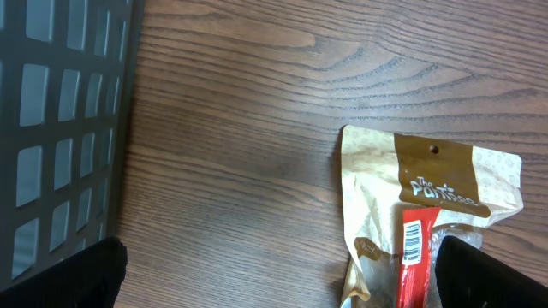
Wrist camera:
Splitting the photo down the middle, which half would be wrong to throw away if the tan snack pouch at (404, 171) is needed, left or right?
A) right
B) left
A
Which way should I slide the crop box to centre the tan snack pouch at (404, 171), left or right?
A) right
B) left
A
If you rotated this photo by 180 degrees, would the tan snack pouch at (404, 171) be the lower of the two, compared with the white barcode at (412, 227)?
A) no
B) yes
B
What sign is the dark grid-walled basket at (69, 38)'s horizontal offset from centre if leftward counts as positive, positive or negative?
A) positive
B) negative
A
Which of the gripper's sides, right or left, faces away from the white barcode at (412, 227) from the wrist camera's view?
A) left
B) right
A
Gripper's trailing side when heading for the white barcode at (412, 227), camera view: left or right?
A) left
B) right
A
